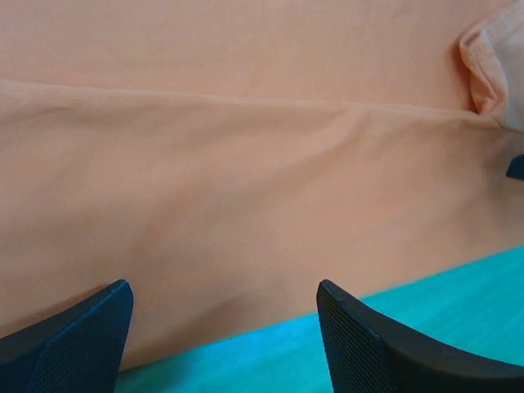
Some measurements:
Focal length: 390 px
**Question:** 69 millimetres forward along the gripper axis — would that still leave it short of the orange cloth at pixel (305, 145)?
**Answer:** yes

**Question:** The orange cloth at pixel (305, 145) on the left side of the tool?
**Answer:** no

